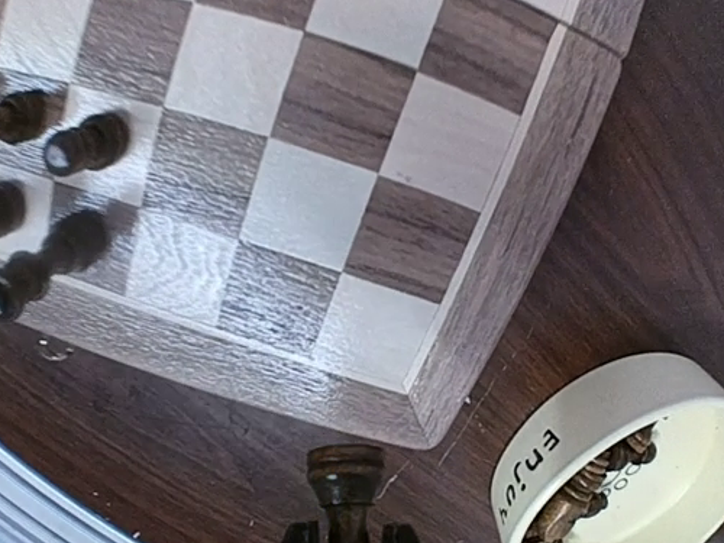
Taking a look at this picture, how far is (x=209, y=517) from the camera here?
0.681 feet

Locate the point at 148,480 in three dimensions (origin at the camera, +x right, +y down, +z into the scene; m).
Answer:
(-0.098, 0.096, 0.199)

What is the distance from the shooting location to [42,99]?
0.380ft

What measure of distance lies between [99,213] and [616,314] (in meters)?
0.186

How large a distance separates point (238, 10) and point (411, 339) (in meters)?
0.106

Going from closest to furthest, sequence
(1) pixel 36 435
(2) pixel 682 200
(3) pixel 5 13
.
(3) pixel 5 13 < (2) pixel 682 200 < (1) pixel 36 435

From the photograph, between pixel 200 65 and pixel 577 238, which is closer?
pixel 200 65

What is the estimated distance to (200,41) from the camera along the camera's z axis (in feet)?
0.374

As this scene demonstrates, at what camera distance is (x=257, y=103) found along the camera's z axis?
0.398 feet

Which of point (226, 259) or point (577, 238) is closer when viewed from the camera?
point (226, 259)

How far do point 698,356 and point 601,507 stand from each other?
0.081 metres

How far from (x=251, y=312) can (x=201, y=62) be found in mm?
72

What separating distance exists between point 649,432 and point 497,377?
0.237 ft

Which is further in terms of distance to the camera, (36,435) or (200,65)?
(36,435)

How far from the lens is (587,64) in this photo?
0.391 ft

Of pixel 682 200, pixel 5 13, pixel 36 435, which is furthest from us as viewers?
pixel 36 435

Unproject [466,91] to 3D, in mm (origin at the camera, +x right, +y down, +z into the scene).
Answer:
(28, -47, 122)

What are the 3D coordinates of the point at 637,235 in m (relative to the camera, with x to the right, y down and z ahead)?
(0.103, -0.014, 0.165)

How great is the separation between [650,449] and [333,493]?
0.527 feet

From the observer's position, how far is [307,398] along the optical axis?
155 mm

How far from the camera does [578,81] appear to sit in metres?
0.121

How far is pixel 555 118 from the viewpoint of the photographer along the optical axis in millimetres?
125

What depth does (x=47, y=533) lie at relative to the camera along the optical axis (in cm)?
21.4
